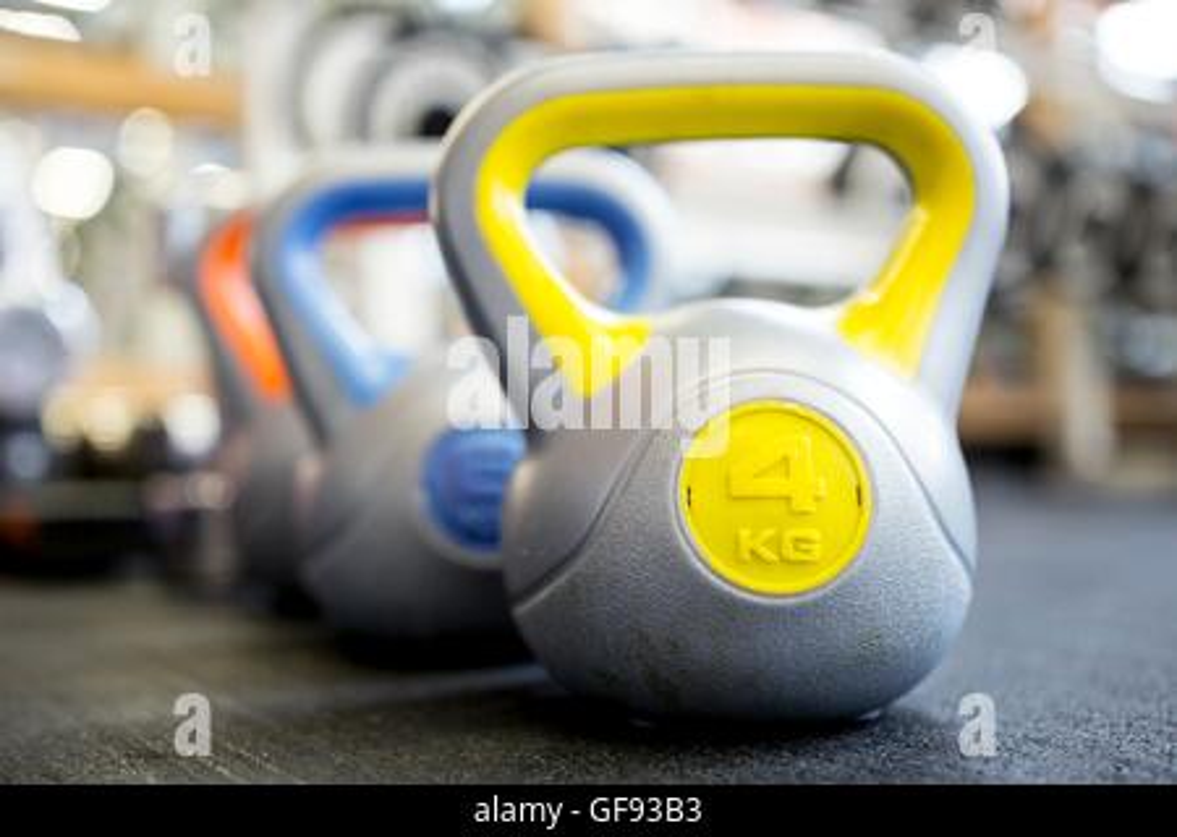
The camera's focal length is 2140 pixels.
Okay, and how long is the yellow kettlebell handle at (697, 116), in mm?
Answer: 198
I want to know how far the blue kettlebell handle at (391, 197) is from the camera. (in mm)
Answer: 958
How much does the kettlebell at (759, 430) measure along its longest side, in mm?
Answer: 227
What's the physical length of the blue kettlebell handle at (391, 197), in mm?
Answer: 169
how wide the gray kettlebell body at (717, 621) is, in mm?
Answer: 157
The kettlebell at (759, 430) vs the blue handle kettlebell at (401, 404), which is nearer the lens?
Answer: kettlebell
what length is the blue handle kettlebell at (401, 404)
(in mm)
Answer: 209
